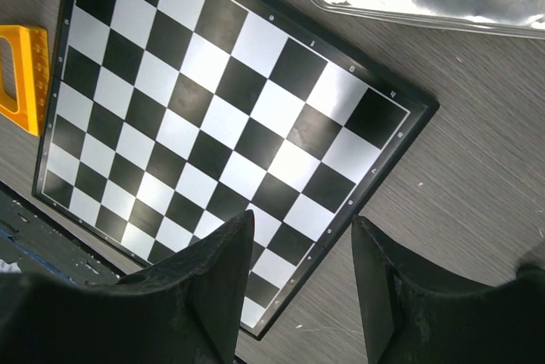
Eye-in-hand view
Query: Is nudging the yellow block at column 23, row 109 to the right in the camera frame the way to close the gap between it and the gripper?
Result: Yes.
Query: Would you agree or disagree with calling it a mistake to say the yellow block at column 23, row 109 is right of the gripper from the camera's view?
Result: Agree.
